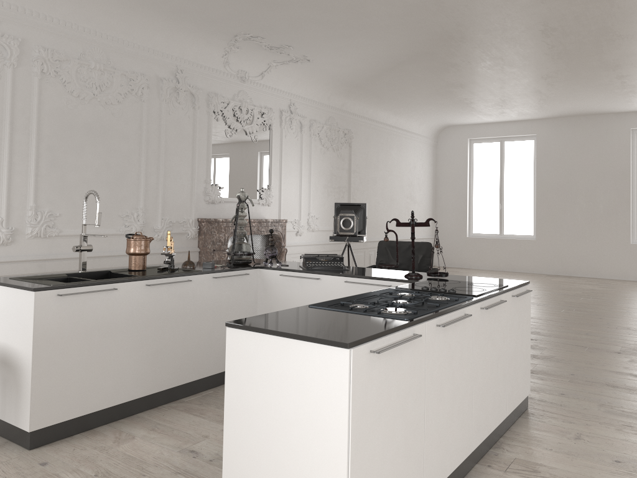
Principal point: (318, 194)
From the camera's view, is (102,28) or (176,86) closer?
(102,28)

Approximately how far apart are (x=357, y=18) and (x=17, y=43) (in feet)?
12.8

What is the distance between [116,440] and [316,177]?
754 cm

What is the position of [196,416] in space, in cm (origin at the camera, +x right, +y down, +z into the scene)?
(-79, 144, 357)

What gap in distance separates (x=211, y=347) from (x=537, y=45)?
20.8 feet

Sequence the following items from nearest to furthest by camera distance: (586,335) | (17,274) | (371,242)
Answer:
(17,274) < (586,335) < (371,242)

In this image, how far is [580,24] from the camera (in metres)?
7.01

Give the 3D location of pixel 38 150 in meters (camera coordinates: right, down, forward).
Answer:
(-3.07, -0.48, 6.03)

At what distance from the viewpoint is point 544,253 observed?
13.5 m

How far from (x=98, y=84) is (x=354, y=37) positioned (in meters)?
3.45

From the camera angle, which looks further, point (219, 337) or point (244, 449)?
point (219, 337)

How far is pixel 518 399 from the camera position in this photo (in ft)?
11.8

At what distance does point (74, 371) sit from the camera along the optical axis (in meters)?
3.23

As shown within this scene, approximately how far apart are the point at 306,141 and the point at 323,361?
8.36 m

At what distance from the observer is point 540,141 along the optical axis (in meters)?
13.6

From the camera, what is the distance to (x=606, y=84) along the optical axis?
10081 mm

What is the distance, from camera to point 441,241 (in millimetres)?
14982

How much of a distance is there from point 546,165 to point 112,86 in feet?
34.8

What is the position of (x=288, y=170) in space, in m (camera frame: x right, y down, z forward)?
(-0.52, -0.44, 9.71)

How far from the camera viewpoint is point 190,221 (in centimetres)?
780

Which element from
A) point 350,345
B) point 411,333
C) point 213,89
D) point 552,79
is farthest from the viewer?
point 552,79

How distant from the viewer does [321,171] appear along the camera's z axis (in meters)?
10.5

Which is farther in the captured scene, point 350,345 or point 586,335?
point 586,335
